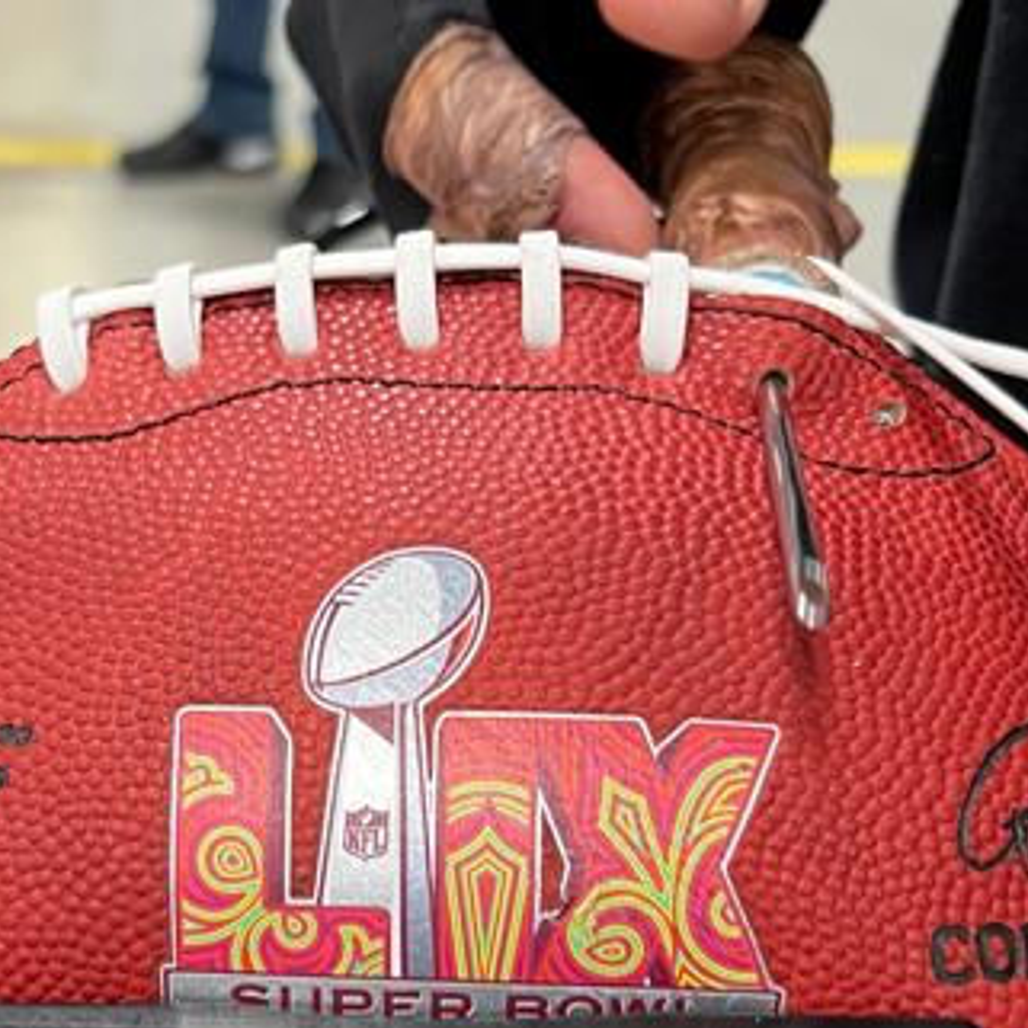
[INFO] range the football seam stitching at pixel (469, 385) to the super bowl lix logo at pixel (459, 837): 67mm
[INFO] measured depth of the super bowl lix logo at pixel (459, 837): 370mm
[INFO] 3D distance between the point at (917, 760) and the point at (56, 920): 114mm
[INFO] Euclidean distance the point at (219, 296) to the point at (523, 449): 53mm
